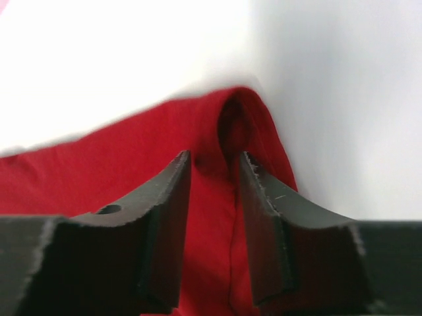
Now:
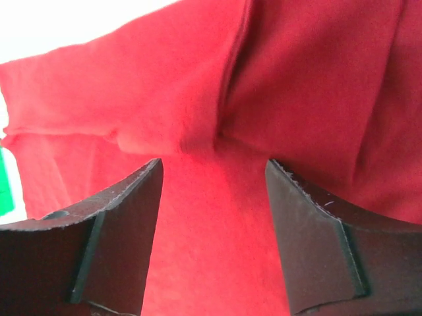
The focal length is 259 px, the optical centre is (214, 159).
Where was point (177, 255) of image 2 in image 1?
out of view
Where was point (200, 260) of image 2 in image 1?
out of view
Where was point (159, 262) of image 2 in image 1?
out of view
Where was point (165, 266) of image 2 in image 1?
out of view
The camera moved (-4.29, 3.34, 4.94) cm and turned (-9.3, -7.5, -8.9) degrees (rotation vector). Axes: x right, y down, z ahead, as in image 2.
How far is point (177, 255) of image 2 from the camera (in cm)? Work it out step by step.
Match in image 1: out of view, so can't triangulate
Depth ≈ 20.6 cm
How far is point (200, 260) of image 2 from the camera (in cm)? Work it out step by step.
Match in image 1: out of view, so can't triangulate
Depth ≈ 19.5 cm
